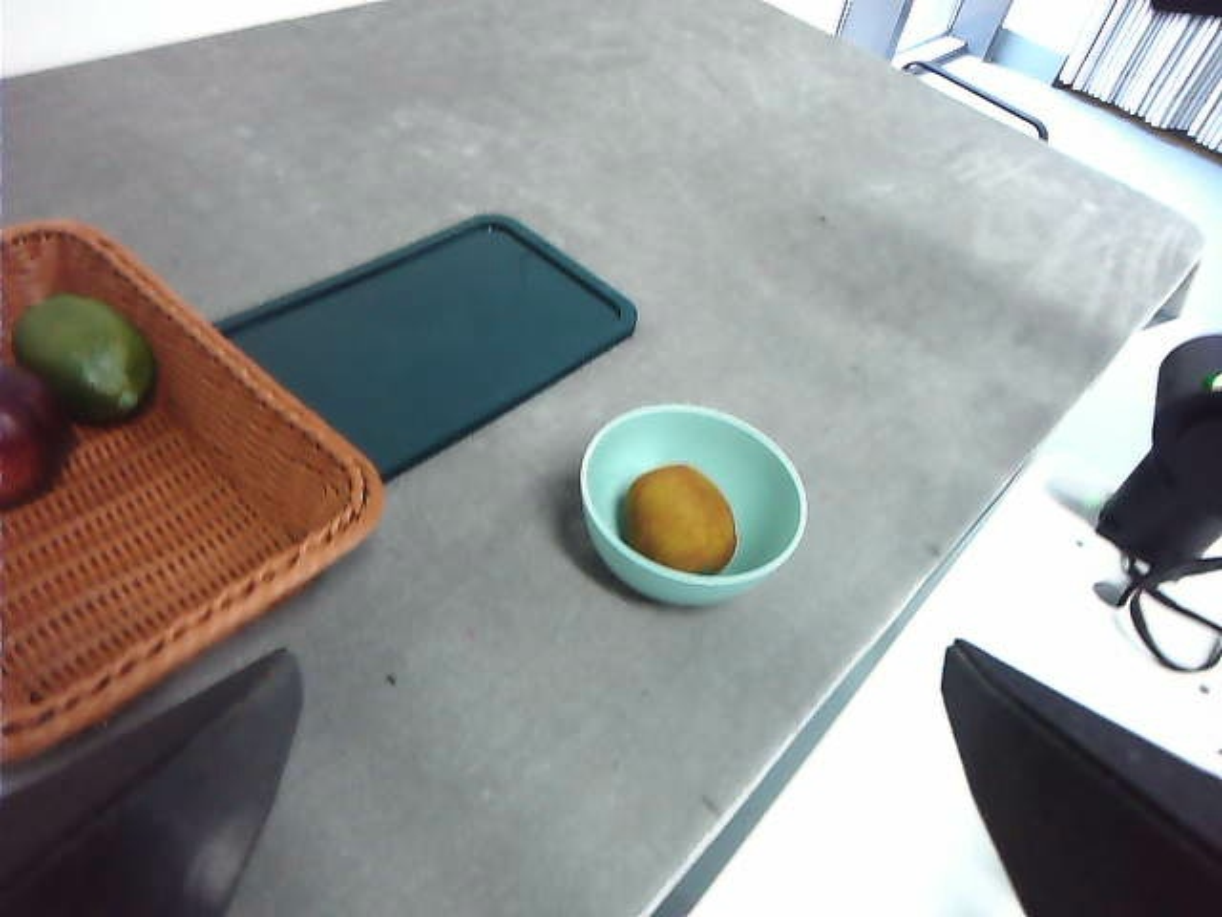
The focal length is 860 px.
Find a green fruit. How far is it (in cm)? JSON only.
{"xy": [86, 352], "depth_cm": 43.6}
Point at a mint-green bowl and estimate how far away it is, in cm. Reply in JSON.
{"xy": [745, 463], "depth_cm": 49.3}
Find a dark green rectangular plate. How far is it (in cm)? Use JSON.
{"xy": [422, 342], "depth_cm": 56.9}
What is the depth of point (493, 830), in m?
0.373
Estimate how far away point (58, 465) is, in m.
0.434
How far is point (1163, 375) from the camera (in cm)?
49.0
